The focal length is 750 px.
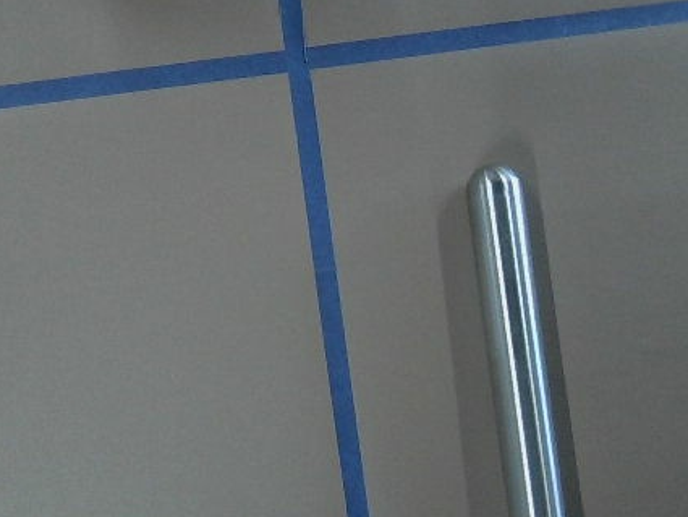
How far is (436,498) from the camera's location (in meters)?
0.350

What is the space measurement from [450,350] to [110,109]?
18.6 centimetres

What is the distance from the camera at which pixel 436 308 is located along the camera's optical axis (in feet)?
1.129

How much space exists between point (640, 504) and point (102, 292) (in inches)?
10.51

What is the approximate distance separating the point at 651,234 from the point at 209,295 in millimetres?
204

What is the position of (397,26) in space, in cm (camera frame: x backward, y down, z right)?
(-33.4, -10.3, 2.4)

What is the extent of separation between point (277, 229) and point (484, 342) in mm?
108

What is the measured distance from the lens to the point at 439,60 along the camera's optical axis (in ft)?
1.103

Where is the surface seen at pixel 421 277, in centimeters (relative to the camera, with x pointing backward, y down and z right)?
(-34.2, 0.9, 3.5)

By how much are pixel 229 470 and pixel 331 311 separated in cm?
8.6

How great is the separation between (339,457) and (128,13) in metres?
0.219

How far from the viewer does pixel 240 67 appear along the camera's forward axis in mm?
330

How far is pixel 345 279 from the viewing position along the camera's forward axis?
340 millimetres

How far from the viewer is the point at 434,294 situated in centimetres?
34.3

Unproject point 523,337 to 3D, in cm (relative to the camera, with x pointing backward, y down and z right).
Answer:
(-33.1, 3.5, 7.8)

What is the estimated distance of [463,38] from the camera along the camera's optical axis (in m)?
0.336

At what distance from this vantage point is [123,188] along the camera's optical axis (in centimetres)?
33.0

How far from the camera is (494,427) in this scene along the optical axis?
13.78 inches
